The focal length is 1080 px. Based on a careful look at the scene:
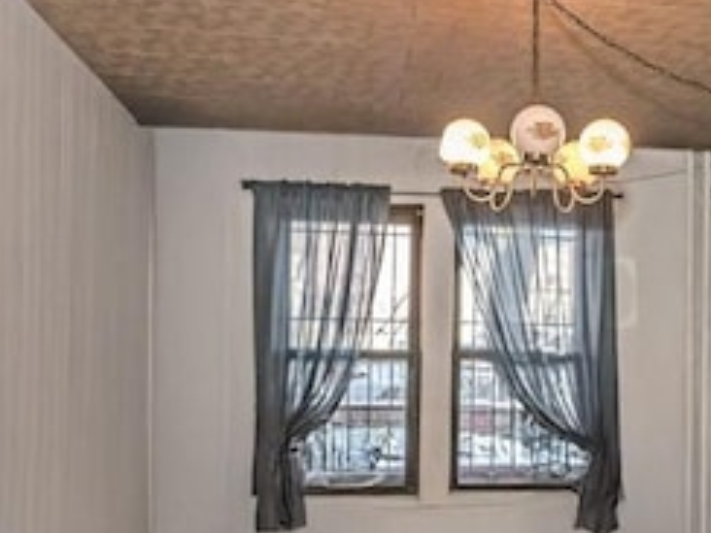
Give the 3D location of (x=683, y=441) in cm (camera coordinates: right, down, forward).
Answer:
(189, 101, 600)

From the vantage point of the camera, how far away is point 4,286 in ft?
12.2

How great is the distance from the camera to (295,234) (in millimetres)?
5980

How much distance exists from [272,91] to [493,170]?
2.00 meters

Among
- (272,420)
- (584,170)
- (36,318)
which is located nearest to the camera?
(584,170)

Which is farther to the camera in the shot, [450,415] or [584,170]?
[450,415]

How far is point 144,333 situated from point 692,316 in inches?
119

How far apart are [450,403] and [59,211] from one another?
8.18 feet

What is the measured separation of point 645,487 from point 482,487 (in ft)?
3.10

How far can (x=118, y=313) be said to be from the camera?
5.30 metres

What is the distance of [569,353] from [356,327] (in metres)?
1.19

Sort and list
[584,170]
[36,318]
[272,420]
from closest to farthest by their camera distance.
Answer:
1. [584,170]
2. [36,318]
3. [272,420]

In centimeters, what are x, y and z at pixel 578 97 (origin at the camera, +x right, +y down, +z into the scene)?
(103, -78, 492)

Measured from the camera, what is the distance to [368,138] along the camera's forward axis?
20.0 feet

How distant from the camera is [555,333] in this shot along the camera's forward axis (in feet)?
19.5

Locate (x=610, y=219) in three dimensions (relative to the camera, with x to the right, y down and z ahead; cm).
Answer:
(144, -26, 597)

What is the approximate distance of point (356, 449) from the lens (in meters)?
6.03

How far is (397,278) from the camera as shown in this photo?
6065mm

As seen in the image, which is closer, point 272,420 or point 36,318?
point 36,318

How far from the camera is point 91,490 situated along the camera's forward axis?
15.7 ft

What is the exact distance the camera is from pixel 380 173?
6084mm

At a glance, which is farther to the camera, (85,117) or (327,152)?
(327,152)

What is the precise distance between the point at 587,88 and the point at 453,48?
0.86m
